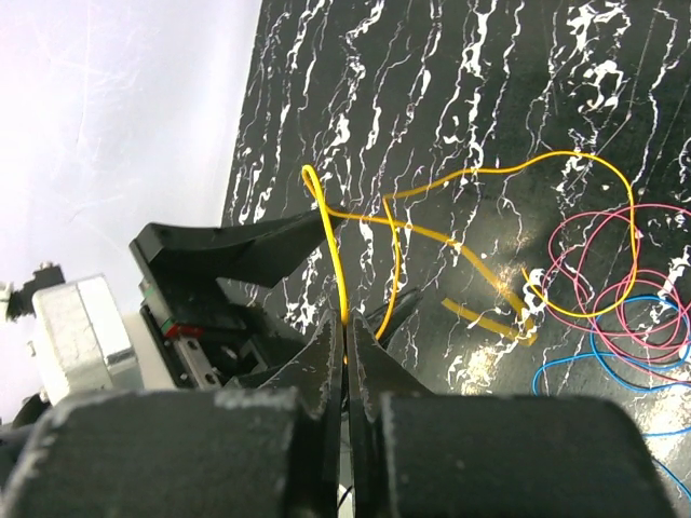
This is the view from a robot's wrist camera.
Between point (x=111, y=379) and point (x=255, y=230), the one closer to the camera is point (x=111, y=379).
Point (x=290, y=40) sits 623 millimeters from the camera.
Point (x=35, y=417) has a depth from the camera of 269 millimeters.
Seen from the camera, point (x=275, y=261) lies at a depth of 270 millimeters.
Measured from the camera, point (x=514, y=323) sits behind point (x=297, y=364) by 327 millimeters.
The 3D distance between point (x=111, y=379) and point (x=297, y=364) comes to 89 millimeters.
